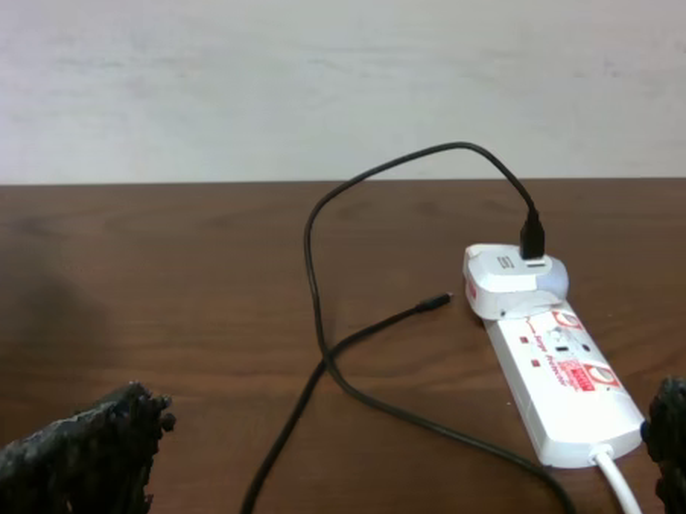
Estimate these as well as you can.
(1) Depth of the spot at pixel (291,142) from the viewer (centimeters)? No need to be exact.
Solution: about 59 centimeters
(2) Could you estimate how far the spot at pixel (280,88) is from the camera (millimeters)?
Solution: about 557 millimeters
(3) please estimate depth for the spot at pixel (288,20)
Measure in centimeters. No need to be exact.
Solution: about 52 centimeters
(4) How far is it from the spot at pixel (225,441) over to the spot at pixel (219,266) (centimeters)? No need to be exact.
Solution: about 20 centimeters
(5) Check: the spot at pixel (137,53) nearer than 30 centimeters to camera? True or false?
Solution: false
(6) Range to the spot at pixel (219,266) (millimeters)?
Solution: about 459 millimeters
